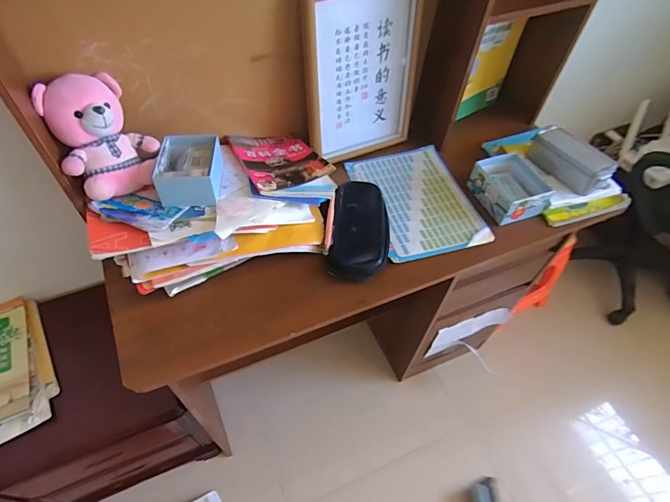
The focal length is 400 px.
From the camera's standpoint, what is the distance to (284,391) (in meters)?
1.26

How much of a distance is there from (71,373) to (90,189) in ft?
1.48

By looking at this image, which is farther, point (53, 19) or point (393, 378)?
point (393, 378)

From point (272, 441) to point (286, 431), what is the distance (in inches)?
1.94

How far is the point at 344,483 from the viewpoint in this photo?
3.706 ft

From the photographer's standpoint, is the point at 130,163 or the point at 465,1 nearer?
the point at 130,163

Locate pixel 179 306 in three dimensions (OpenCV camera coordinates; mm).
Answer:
(-258, 93, 649)

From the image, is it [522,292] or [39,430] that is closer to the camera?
[39,430]

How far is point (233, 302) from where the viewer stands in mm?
649

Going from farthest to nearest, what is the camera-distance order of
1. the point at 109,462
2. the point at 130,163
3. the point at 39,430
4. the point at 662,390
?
the point at 662,390 > the point at 109,462 > the point at 39,430 > the point at 130,163

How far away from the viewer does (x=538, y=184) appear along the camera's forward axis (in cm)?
81.1

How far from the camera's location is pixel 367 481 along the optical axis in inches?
44.96

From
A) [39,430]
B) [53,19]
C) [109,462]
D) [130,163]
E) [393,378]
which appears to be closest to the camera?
[53,19]

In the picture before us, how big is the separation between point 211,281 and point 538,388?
83.24 inches

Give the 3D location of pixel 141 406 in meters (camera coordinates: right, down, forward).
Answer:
(-0.385, 0.310, 0.759)

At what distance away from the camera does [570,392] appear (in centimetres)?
206.9

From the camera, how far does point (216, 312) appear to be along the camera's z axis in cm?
64.3

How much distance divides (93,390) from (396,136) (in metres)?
0.85

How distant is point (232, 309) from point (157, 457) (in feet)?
2.11

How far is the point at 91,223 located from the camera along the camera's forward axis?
0.63 meters

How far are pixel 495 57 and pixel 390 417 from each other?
1.02m

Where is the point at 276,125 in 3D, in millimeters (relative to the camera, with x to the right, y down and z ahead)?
(-123, -260, 868)

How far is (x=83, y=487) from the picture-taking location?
93.0 cm
